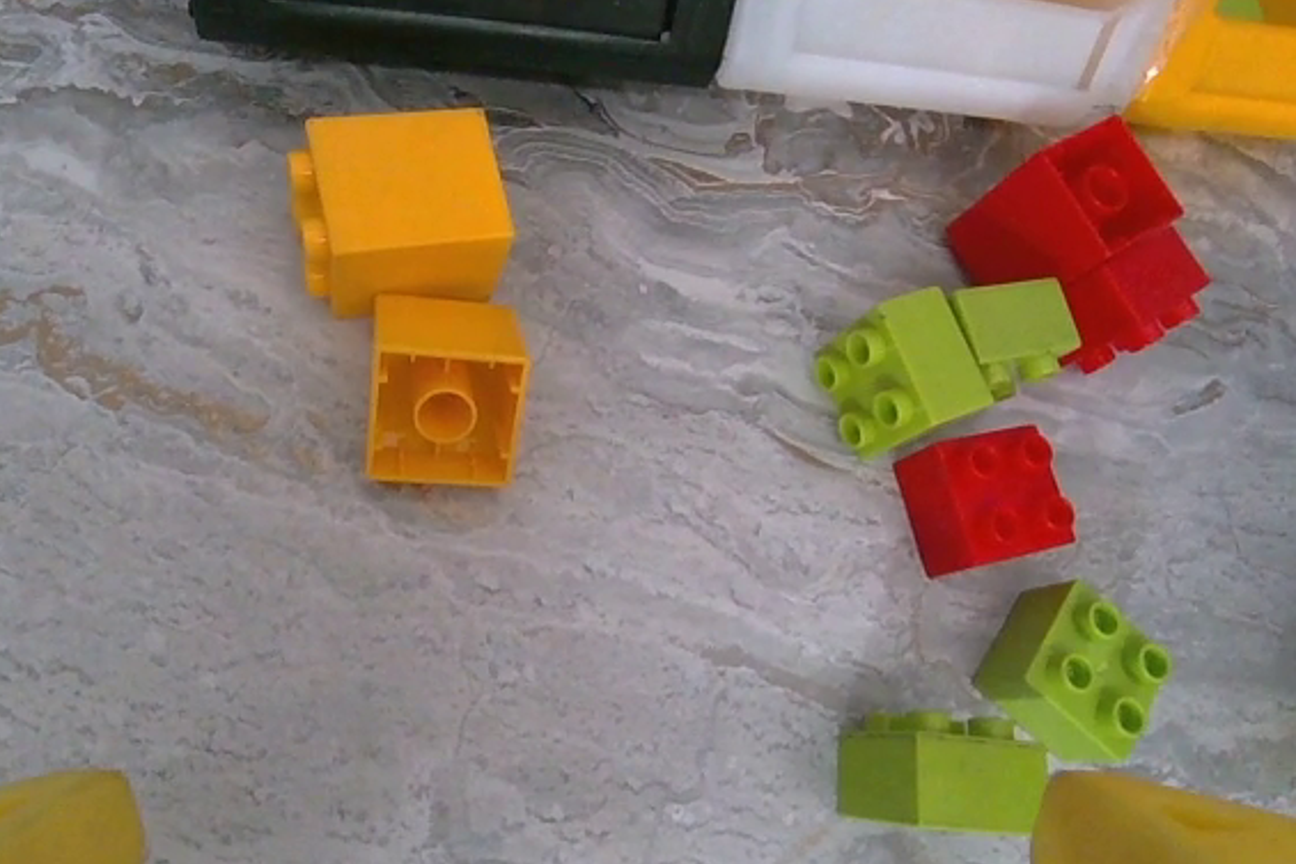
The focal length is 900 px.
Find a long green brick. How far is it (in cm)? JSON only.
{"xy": [925, 768], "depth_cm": 18.2}
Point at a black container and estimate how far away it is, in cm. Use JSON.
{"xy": [512, 3], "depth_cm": 20.1}
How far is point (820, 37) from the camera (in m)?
0.218
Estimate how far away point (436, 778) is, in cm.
18.8
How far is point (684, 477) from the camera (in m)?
0.221
